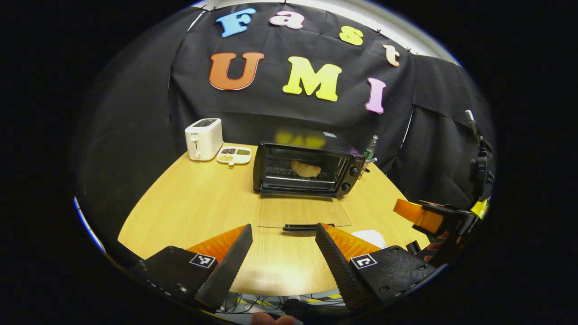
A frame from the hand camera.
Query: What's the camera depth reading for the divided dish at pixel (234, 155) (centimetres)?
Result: 59.3
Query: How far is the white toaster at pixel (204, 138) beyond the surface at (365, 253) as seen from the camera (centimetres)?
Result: 39.4
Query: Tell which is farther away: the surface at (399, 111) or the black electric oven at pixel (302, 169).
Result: surface at (399, 111)
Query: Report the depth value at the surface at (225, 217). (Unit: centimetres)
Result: 33.1
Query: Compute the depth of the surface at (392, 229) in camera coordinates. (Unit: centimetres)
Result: 34.2
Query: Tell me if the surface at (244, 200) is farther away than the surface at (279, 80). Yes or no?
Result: No
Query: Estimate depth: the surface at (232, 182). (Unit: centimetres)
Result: 46.4
